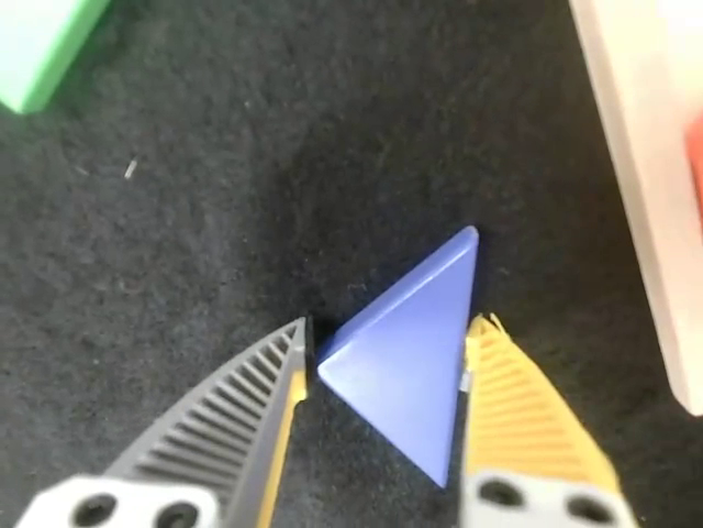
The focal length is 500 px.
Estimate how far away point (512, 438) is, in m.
0.087
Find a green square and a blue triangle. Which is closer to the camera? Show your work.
Green square: pixel (42, 32), depth: about 8.7 cm
Blue triangle: pixel (391, 362), depth: about 11.5 cm
Comparison: 8.7 < 11.5
Closer: green square
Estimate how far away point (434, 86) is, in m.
0.098
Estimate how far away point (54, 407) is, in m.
0.131
